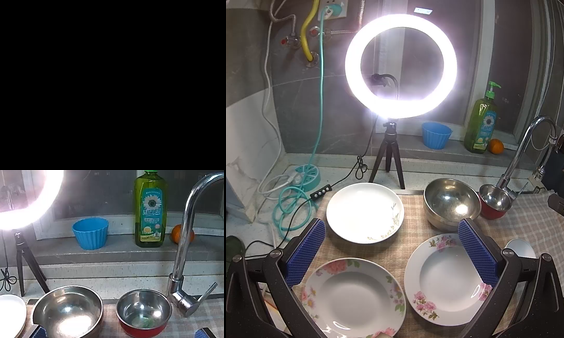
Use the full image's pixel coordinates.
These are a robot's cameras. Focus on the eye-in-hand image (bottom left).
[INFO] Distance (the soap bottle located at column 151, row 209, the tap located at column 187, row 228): 168 millimeters
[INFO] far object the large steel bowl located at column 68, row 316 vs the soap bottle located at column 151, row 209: the soap bottle
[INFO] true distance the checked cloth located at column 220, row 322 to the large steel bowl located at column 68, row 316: 346 millimeters
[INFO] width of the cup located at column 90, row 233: 98 millimeters
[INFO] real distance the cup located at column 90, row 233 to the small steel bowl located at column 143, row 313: 259 millimeters
